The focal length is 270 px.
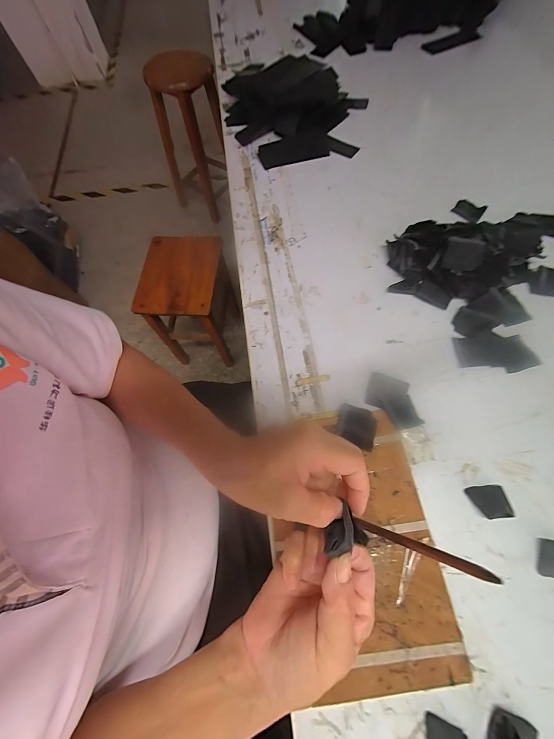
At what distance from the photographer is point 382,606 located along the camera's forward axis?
28.4 centimetres

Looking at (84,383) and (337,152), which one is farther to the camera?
(337,152)

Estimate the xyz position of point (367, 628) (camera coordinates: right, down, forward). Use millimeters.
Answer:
(59, 169, 175)

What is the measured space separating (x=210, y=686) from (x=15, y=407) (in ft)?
0.732

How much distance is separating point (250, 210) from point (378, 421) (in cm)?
47.8

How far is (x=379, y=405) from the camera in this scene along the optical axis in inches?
14.68

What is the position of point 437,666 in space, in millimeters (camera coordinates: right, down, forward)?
(159, 295, 266)

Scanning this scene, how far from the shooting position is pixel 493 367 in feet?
1.286

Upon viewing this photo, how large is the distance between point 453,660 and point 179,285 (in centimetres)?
94.8

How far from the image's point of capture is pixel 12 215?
1.181 m

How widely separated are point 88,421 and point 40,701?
0.153 metres

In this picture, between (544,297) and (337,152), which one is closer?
(544,297)

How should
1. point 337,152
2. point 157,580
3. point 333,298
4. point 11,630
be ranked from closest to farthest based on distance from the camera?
point 11,630, point 157,580, point 333,298, point 337,152

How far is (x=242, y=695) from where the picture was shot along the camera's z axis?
17.2 cm

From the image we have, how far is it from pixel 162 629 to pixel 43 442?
237 millimetres

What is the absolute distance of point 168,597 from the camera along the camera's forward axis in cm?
27.4

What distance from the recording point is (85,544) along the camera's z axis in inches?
7.17

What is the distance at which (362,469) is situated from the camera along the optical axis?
178 mm

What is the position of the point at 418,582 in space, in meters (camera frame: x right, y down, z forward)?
(0.153, 0.231, 0.290)

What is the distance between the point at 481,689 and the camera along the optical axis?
10.49 inches

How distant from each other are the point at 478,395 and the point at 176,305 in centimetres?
77.8

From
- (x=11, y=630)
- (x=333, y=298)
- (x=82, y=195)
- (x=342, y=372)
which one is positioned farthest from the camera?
(x=82, y=195)

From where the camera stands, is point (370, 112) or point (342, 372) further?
point (370, 112)
